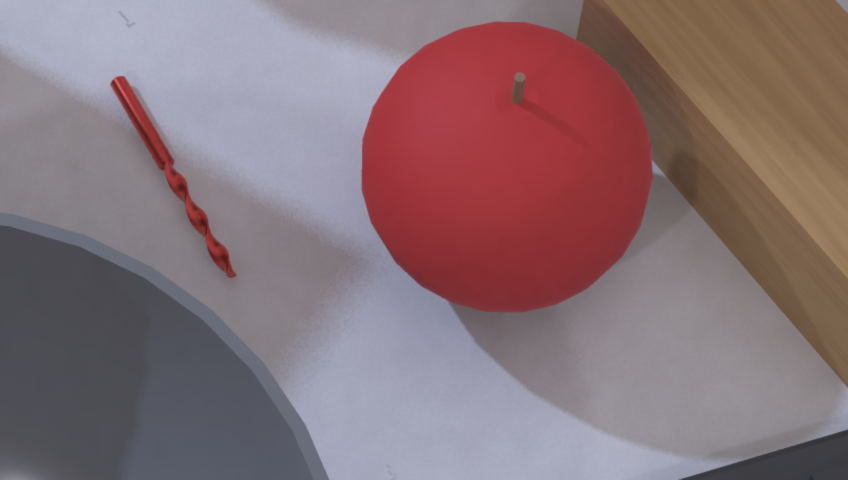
1. Estimate the true distance between point [399, 141] and point [154, 305]. Give it in mm.
74mm.
2. Estimate the true distance between point [0, 465] and point [100, 269]. Give it in mm.
68mm.
3. Estimate the true distance between point [171, 273] and point [543, 293]. Give it in mm.
99mm.
4. What's the depth to point [100, 269]? Give it in mm.
463mm.
5. What distance separates point [154, 305] from the camera? Give it in mm.
463mm.
6. How far into the scene is point [399, 141], counting from the camera? Give it in mm.
498mm.
